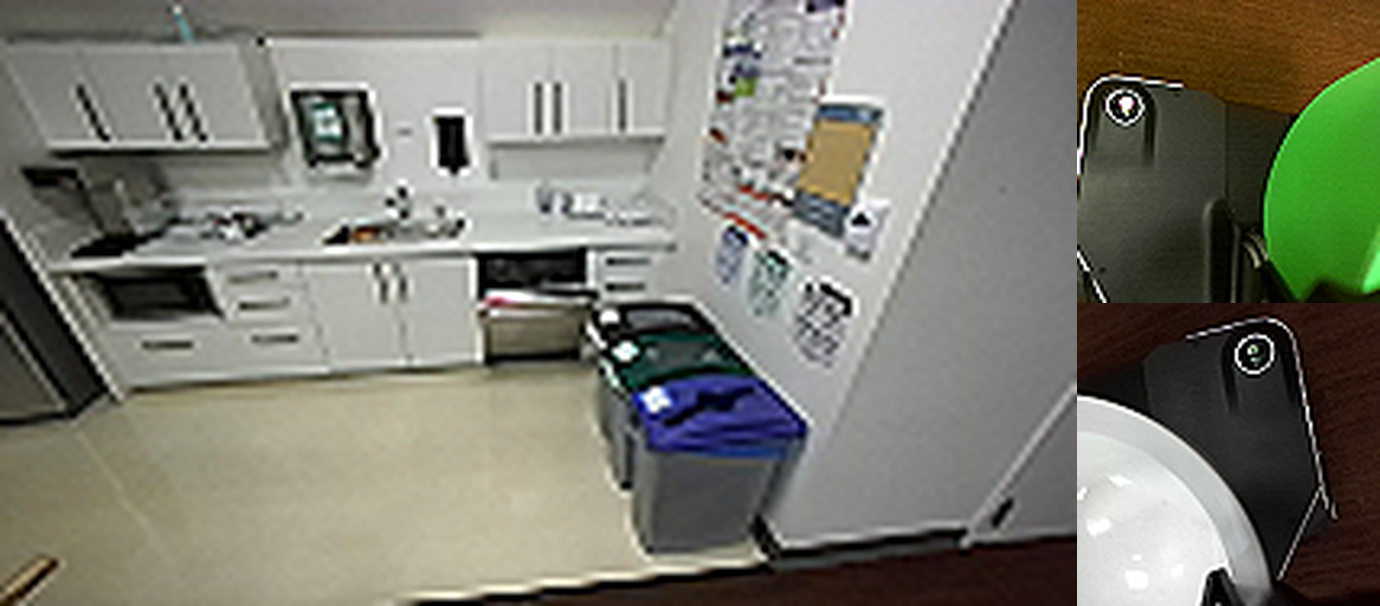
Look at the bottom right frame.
The straight-line distance between the white glazed bowl seen at (1088, 520) and point (1110, 565) is 29 mm.
The straight-line distance between point (1281, 475) and point (1191, 469) is 286 mm.
The straight-line distance between point (1188, 433) and point (1255, 485) is 124 mm.
The straight-line distance between point (1110, 407) and point (1094, 391) is 520 mm.
In camera coordinates, the white glazed bowl seen at (1088, 520) has a depth of 160 mm.
From the lens, point (1110, 565) is about 158 mm away.
